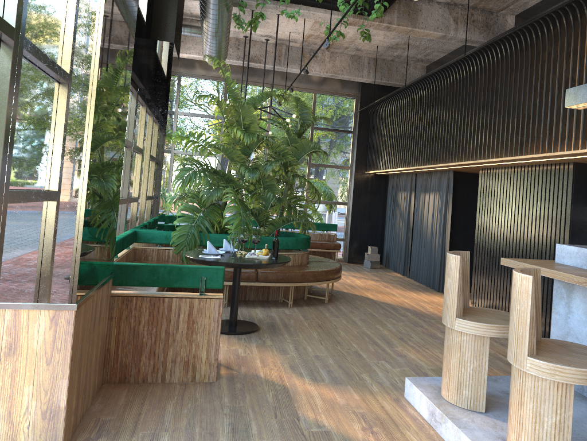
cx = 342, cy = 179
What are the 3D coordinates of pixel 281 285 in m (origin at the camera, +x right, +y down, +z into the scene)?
(-0.75, 1.31, 6.33)

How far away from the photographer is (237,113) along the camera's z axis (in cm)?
727

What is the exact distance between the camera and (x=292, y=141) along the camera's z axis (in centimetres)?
760

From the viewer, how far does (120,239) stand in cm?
529

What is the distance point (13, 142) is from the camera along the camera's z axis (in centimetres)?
259

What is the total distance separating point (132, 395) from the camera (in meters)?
3.44

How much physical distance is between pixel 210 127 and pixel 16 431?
8.67 m

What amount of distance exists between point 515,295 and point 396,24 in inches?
217

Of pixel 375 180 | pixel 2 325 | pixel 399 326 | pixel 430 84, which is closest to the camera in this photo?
pixel 2 325

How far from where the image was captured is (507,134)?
19.9 ft

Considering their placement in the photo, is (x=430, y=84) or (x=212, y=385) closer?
(x=212, y=385)

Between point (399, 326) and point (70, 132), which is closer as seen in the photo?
point (70, 132)

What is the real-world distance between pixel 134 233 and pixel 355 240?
590 cm

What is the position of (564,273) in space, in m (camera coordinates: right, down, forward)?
(1.49, 0.63, 3.41)

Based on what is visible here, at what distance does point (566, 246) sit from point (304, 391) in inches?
90.7

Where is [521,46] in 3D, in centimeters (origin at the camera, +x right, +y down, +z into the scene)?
(208, -154, 590)

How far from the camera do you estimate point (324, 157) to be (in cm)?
719

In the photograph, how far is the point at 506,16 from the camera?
7833mm

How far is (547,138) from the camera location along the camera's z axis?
528 centimetres

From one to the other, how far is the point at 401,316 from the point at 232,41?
21.2ft

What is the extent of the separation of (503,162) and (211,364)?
4.19 metres

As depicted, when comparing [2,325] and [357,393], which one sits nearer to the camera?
[2,325]

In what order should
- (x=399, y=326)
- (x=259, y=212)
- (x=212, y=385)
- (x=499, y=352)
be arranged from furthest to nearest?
(x=259, y=212) > (x=399, y=326) > (x=499, y=352) > (x=212, y=385)
